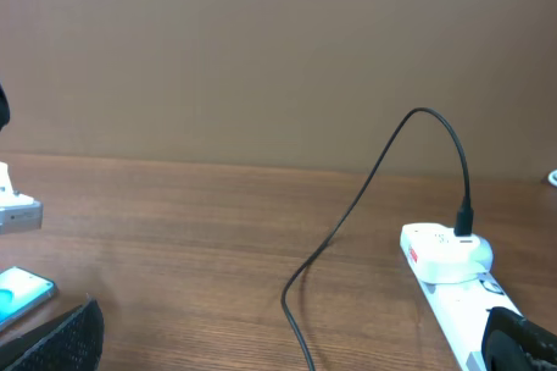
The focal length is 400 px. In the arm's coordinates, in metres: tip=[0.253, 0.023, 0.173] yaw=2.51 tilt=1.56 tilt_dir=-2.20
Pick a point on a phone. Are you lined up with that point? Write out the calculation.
Phone: at (24, 289)
Where the gripper would land if lowered straight down: below the image
Gap right in the image ≈ -0.251 m
Gap up in the image ≈ 0.215 m
Image right, in the arm's axes = (cos(yaw), sin(yaw)) = (cos(2.51), sin(2.51)) = (-0.807, 0.590)
Image up, in the arm's axes = (-sin(yaw), cos(yaw)) = (-0.590, -0.807)
Move = gap right × image right + gap up × image up = -0.251 × (-0.807, 0.590) + 0.215 × (-0.590, -0.807) = (0.076, -0.322) m
New position = tip + move = (0.253, 0.023) + (0.076, -0.322) = (0.329, -0.299) m
Distance to move = √(0.076² + (-0.322)²) = 0.331 m
Lined up (within 0.02 m)? 0.331 ≥ 0.02, so no
